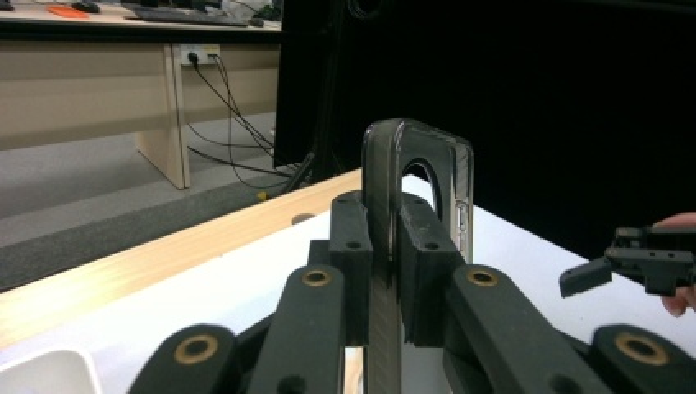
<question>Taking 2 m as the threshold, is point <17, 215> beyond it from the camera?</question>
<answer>No.</answer>
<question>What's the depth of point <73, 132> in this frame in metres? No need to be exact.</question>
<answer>Approx. 1.3 m.</answer>
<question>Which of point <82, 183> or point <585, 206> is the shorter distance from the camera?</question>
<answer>Point <585, 206>.</answer>
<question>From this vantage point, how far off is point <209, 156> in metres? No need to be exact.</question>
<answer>Approx. 2.0 m.</answer>
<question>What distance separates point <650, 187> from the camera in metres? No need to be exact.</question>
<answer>Approx. 0.9 m.</answer>
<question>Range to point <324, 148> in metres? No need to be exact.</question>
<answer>Approx. 1.5 m.</answer>
